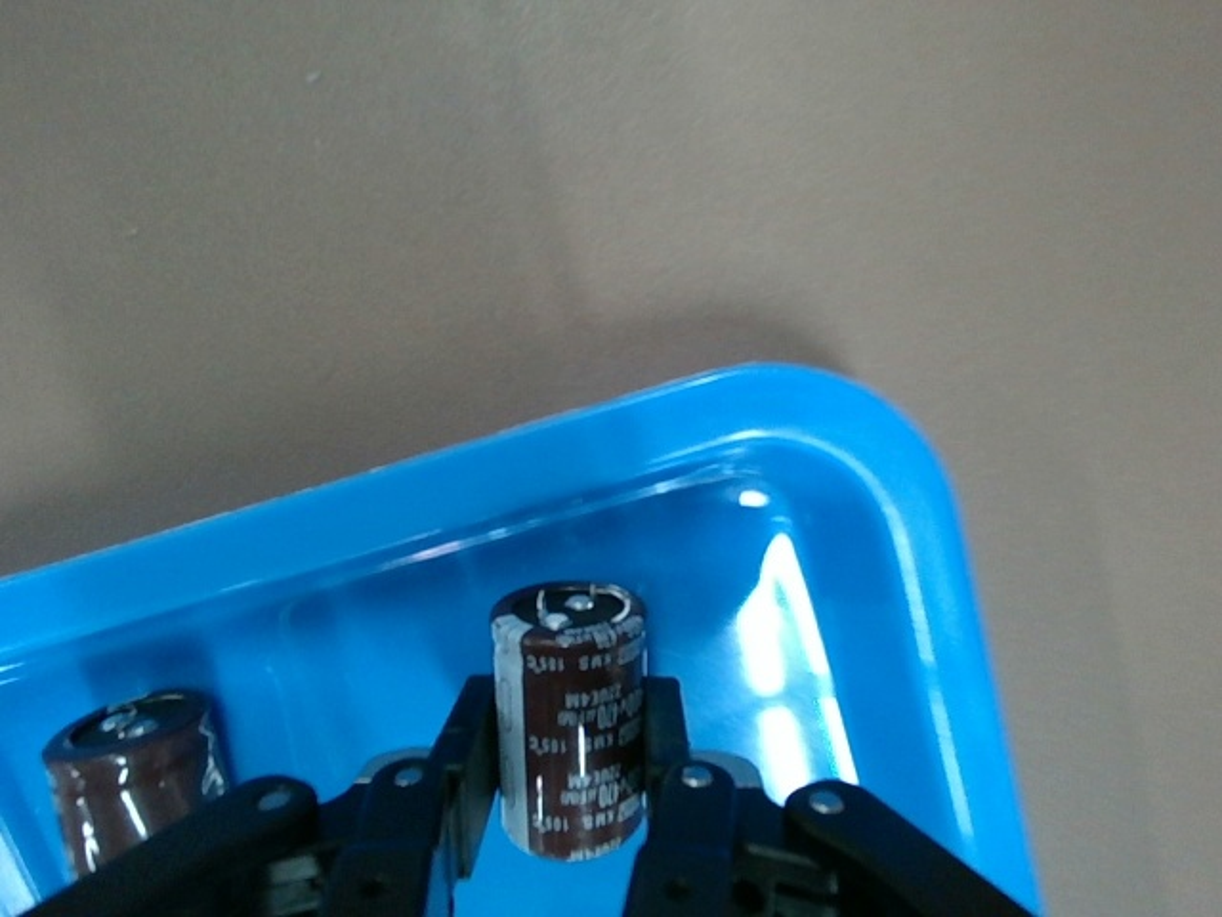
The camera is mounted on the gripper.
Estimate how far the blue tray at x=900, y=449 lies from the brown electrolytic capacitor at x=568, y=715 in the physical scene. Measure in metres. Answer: 0.075 m
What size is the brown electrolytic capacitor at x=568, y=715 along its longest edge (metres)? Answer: 0.052 m
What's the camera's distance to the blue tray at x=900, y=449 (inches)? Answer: 5.0 in
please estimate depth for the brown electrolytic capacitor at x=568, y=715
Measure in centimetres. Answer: 13.3 cm
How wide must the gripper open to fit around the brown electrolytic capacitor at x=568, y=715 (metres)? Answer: 0.027 m
